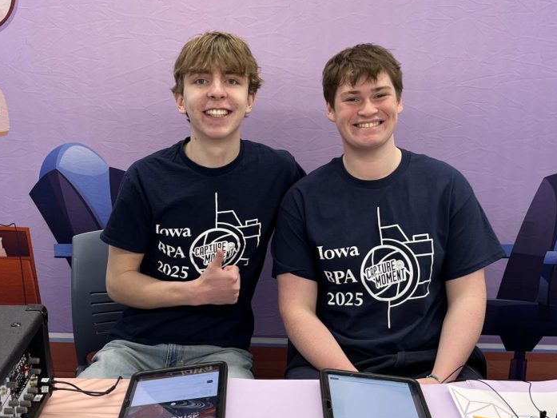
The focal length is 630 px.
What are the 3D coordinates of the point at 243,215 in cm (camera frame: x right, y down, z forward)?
(-10, 2, 172)

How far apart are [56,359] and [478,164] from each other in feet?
5.20

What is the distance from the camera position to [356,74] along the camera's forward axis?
1.62 m

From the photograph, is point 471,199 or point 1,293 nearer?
point 471,199

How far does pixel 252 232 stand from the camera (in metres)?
1.73

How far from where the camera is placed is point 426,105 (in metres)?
1.96

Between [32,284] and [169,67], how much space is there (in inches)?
35.1

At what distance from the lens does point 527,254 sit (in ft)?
6.86

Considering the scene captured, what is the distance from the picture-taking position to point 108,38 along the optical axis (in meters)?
1.92

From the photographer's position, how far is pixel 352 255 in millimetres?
1593

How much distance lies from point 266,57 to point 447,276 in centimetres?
84

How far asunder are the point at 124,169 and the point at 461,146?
107 cm

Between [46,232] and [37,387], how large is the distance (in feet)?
3.29

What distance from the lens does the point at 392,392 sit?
1214 mm

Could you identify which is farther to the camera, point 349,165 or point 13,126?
point 13,126

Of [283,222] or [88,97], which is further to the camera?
[88,97]

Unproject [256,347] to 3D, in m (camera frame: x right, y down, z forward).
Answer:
(-0.08, 0.48, 2.16)

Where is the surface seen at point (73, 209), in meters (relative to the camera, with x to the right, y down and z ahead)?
(-0.69, 0.00, 2.09)

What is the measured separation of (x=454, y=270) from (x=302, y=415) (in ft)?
2.14

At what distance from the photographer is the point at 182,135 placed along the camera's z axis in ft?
6.57

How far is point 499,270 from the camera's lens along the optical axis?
6.90 feet
